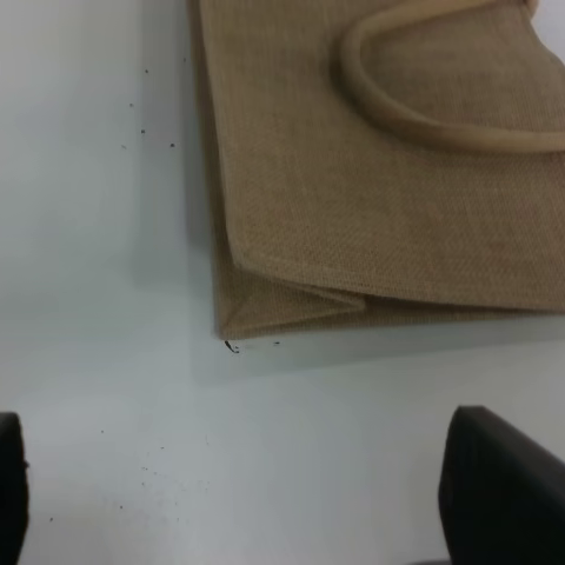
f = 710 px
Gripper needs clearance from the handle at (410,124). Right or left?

left

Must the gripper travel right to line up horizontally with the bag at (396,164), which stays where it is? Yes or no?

yes

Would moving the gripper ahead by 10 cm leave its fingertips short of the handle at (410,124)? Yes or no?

yes

